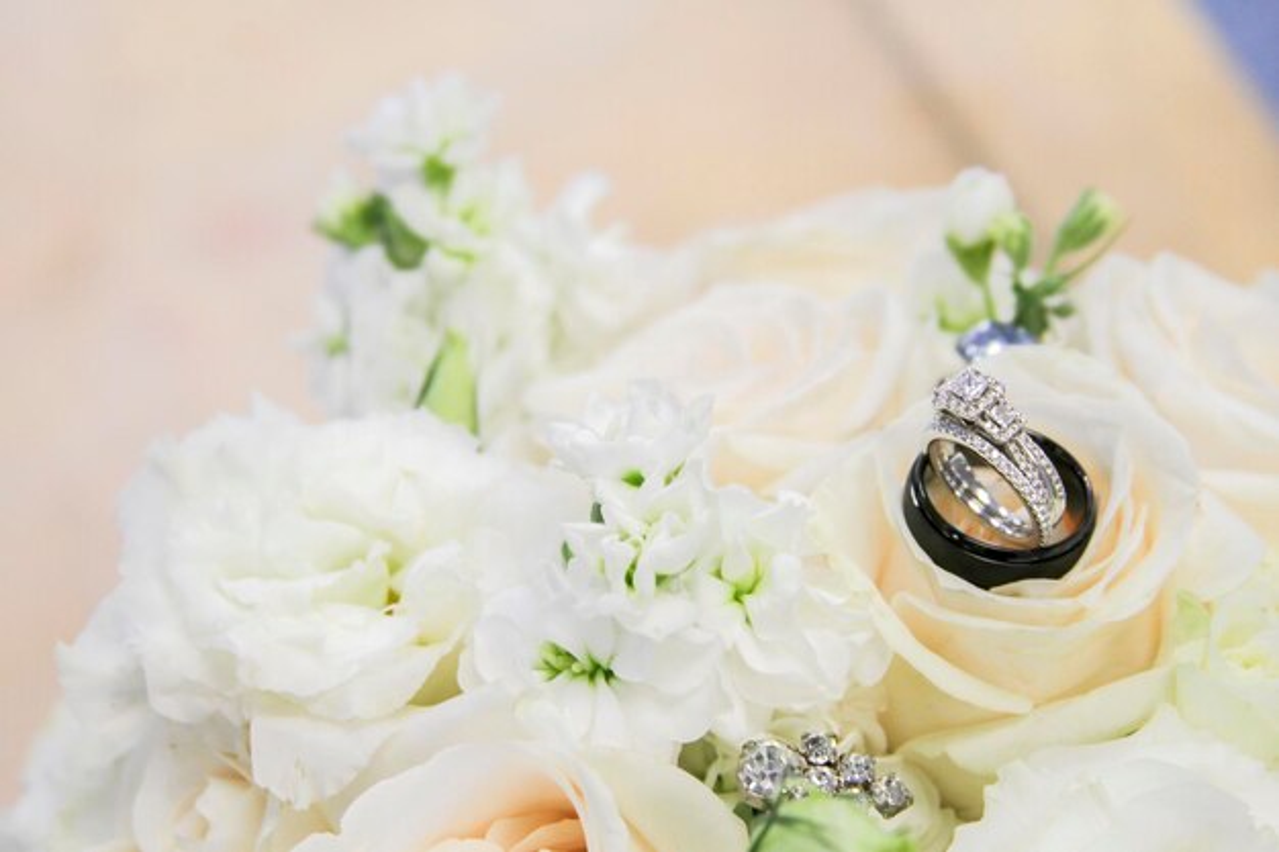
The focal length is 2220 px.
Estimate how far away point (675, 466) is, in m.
0.247
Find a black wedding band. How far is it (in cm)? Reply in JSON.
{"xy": [991, 554], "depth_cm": 25.5}
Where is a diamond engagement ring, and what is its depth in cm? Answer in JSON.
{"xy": [1000, 452], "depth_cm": 25.6}
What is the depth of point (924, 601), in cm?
26.1
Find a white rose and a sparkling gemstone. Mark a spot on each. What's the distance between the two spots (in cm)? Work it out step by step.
White rose: pixel (1034, 622), depth ≈ 25.6 cm
Sparkling gemstone: pixel (989, 340), depth ≈ 30.3 cm
Offset in the image plane ≈ 3.4 cm
Depth offset = 30.3 - 25.6 = 4.7 cm
Total distance = √(offset in the image plane² + depth offset²) = √(3.4² + 4.7²) = 5.8 cm
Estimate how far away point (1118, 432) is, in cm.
26.1
